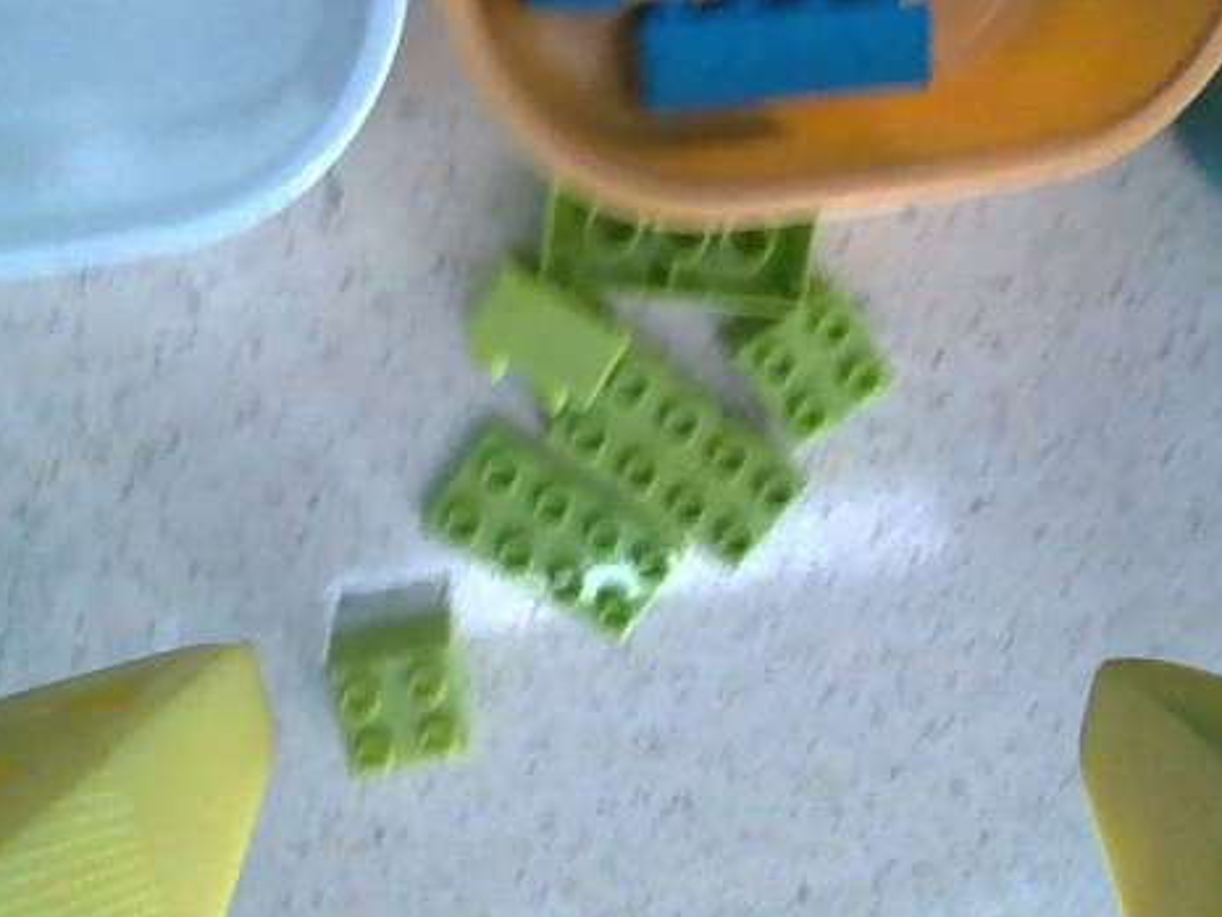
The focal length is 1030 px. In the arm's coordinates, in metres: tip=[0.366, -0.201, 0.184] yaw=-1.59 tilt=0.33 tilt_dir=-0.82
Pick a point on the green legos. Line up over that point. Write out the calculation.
Green legos: at (647, 442)
Where the gripper would land: (524, 339)
Offset right in the image ≈ 0.030 m
Offset up in the image ≈ -0.030 m
Image right, in the arm's axes = (cos(yaw), sin(yaw)) = (cos(-1.59), sin(-1.59)) = (-0.019, -1.000)
Image up, in the arm's axes = (-sin(yaw), cos(yaw)) = (1.000, -0.019)
Move = offset right · image right + offset up · image up = 0.030 · (-0.019, -1.000) + (-0.030) · (1.000, -0.019) = (-0.031, -0.029) m
Goal = tip + move = (0.366, -0.201) + (-0.031, -0.029) = (0.335, -0.230) m
Distance to move = √((-0.031)² + (-0.029)²) = 0.042 m
Already lined up (within 0.02 m)? 0.042 ≥ 0.02, so no
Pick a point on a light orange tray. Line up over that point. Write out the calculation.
Light orange tray: at (1133, 48)
Where the gripper would land: (524, 339)
Offset right in the image ≈ 0.131 m
Offset up in the image ≈ 0.063 m
Image right, in the arm's axes = (cos(yaw), sin(yaw)) = (cos(-1.59), sin(-1.59)) = (-0.019, -1.000)
Image up, in the arm's axes = (-sin(yaw), cos(yaw)) = (1.000, -0.019)
Move = offset right · image right + offset up · image up = 0.131 · (-0.019, -1.000) + 0.063 · (1.000, -0.019) = (0.061, -0.132) m
Goal = tip + move = (0.366, -0.201) + (0.061, -0.132) = (0.427, -0.333) m
Distance to move = √(0.061² + (-0.132)²) = 0.145 m
Already lined up (within 0.02 m)? 0.145 ≥ 0.02, so no
